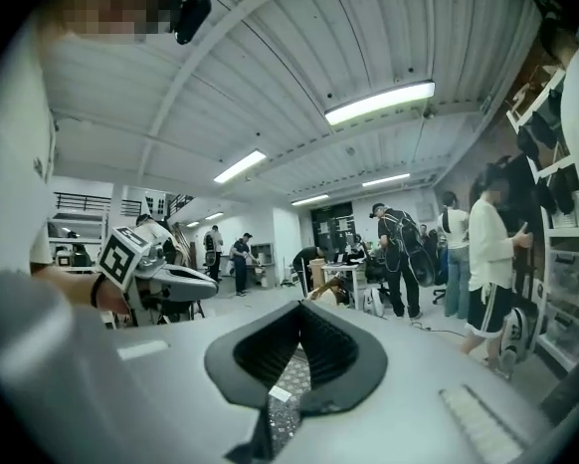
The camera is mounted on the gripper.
At what distance from the camera does the point at (x=242, y=145) appear?
Options: 2.1m | 0.5m | 1.0m | 4.2m

2.1m

The point at (x=230, y=125) is how far from the camera?
Options: 0.2m | 1.6m | 0.9m | 0.4m

1.6m

What is the true 3D distance from the point at (x=347, y=154) to the point at (x=242, y=145)?
Options: 3.4m | 1.0m | 1.8m

1.8m

Order the point at (x=347, y=154) and the point at (x=243, y=276) by distance to the camera: which is closest?
Options: the point at (x=243, y=276) | the point at (x=347, y=154)

the point at (x=347, y=154)

How far off is the point at (x=249, y=219) from whoever took this picture?
Options: 4.3m | 8.6m | 17.4m | 2.1m

4.3m

